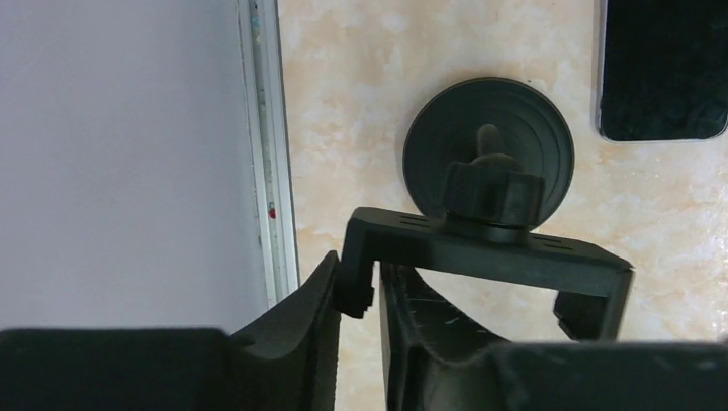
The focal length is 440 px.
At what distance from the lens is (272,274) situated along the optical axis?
1.242ft

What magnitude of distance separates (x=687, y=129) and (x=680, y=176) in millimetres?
30

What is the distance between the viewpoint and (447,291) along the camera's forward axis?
333mm

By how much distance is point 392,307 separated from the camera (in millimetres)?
104

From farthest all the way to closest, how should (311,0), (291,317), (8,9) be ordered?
(311,0) > (8,9) > (291,317)

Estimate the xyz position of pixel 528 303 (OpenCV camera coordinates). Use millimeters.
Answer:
(120, 71, 317)

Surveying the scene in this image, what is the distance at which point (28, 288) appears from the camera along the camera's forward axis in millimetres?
211

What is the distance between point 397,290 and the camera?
0.357 feet

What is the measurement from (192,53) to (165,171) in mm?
93

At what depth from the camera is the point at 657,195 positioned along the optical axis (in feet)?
0.92

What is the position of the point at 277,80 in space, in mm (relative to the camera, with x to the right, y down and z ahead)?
(-68, -98, 341)

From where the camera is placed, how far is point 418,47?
30.2 cm

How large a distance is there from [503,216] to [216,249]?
0.933 ft

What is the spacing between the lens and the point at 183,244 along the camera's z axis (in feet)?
1.03

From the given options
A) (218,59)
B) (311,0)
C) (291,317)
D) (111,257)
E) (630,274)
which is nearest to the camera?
(291,317)

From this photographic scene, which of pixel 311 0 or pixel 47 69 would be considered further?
pixel 311 0

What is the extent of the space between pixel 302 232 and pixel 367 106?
4.51 inches

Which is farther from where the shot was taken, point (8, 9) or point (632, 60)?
point (632, 60)

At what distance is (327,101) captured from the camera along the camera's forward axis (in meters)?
0.33

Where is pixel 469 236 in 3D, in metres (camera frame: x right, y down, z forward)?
(0.028, 0.008, 0.116)

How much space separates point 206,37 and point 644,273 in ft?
1.18

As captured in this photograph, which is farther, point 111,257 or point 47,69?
point 111,257

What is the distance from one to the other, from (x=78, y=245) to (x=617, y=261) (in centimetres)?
25.3
